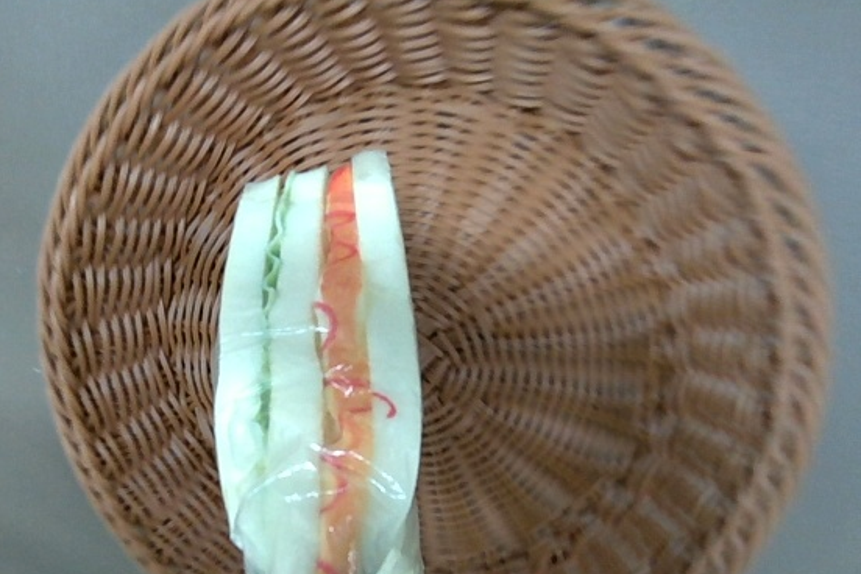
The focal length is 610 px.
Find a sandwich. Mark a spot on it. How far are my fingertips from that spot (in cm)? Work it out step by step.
Where the fingertips would meet: pixel (321, 559), depth ≈ 16.3 cm
Sandwich: pixel (318, 389), depth ≈ 13.7 cm
Ahead = object depth - fingertip depth = 13.7 - 16.3 = -2.6 cm
Right of the fingertips ≈ 0.2 cm
Down from the fingertips ≈ -4.7 cm
Straight-line distance = √(ahead² + right² + down²) = √((-2.6)² + 0.2² + (-4.7)²) = 5.4 cm
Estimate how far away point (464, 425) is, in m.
0.271
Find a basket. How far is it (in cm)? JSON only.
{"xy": [596, 295], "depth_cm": 24.3}
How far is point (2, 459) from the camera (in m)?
0.342
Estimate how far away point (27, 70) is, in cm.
27.9
